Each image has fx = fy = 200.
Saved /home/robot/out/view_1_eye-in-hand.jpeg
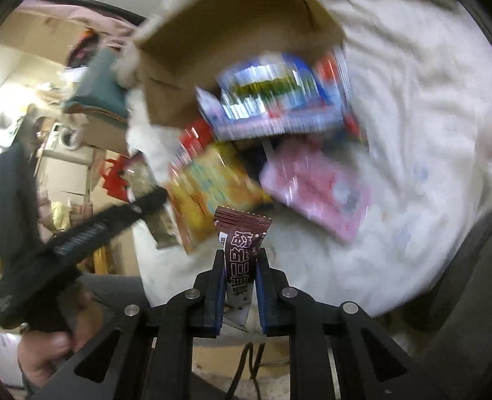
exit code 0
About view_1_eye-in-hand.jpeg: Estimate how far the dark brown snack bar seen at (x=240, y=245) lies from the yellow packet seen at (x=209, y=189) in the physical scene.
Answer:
16.1 centimeters
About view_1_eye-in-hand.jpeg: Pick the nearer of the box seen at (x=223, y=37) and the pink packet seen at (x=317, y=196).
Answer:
The pink packet
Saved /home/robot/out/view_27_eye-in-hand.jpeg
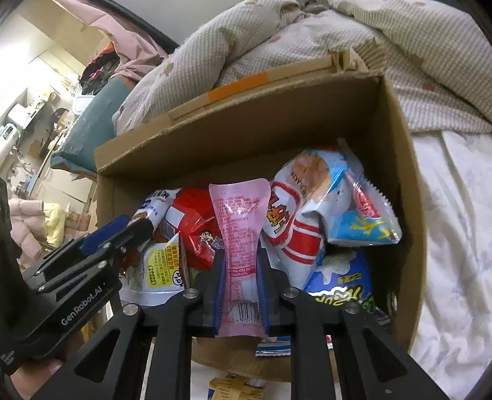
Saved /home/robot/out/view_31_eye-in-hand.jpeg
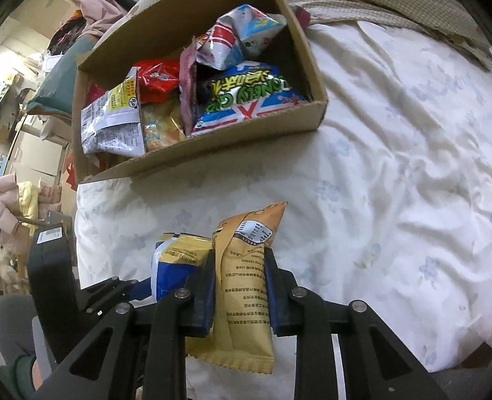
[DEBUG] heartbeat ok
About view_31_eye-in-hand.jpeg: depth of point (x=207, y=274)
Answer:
9.2 centimeters
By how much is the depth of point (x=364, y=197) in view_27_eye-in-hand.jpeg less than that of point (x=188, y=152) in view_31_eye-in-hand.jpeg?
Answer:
10.1 centimeters
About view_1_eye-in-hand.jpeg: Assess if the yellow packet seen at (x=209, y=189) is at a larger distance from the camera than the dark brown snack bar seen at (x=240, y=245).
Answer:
Yes
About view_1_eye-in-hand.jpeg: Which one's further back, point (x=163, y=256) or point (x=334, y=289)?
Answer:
Point (x=163, y=256)
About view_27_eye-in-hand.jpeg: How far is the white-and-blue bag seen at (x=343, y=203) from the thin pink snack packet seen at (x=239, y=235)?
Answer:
6.8 centimeters
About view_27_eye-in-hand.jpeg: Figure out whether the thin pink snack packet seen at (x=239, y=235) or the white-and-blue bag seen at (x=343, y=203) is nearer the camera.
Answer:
The white-and-blue bag
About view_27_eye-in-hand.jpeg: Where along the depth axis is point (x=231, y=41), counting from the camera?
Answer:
29.0 centimeters
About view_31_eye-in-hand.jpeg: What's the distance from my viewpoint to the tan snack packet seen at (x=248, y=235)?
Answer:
11.8 centimeters
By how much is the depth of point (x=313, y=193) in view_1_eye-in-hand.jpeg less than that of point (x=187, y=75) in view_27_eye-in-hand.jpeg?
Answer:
4.8 centimeters
